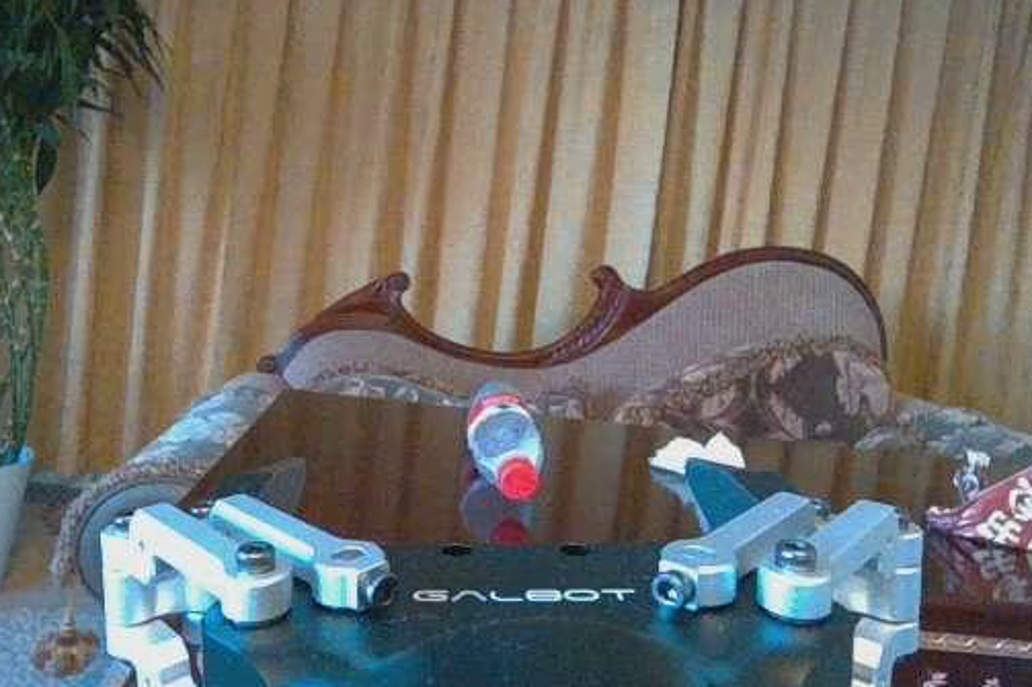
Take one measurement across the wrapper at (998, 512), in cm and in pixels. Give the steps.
Physical span ≈ 6.0 cm
Endpoints: (987, 487), (1015, 548)
Span in the image = √((1015 - 987)² + (548 - 487)²) = 67 px
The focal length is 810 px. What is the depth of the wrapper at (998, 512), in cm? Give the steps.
Depth = focal length · physical span / span in the image = 810 · 6.0 / 67 = 72.5 cm
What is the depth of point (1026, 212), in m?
2.83
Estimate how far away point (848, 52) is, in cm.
276.3
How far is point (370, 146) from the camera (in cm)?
266.9
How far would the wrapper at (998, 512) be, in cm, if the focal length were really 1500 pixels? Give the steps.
Depth = focal length · physical span / span in the image = 1500 · 6.0 / 67 = 134.3 cm
